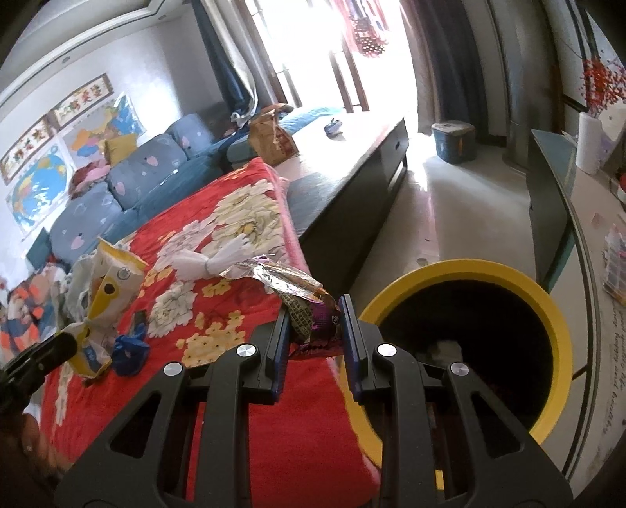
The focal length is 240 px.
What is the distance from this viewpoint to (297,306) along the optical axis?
107 millimetres

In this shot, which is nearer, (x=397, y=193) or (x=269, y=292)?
(x=269, y=292)

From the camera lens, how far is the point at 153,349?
252 mm

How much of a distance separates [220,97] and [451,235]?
10.712 feet

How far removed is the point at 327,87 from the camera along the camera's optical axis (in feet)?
7.10

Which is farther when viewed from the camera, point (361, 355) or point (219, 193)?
point (219, 193)

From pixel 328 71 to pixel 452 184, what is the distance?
1.77m

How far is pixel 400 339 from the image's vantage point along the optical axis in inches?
12.32

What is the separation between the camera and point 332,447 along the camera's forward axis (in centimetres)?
12.4

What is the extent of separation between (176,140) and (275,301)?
2937mm

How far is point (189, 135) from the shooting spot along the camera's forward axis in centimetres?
239.8

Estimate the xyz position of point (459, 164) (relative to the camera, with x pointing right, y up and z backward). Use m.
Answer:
(1.013, 0.582, -1.372)

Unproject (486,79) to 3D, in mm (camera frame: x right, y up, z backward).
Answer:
(1251, 1225, -1058)

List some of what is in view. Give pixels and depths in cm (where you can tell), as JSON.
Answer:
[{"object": "yellow-rimmed bin", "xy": [548, 305]}, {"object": "dark low table", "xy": [352, 183], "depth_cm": 78.0}, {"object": "yellow bag", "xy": [106, 297]}, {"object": "glass-topped stand", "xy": [556, 187]}]

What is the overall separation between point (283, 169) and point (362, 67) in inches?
75.01

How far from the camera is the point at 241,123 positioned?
2.34 metres

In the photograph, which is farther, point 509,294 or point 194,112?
point 194,112

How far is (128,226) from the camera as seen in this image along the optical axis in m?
1.59
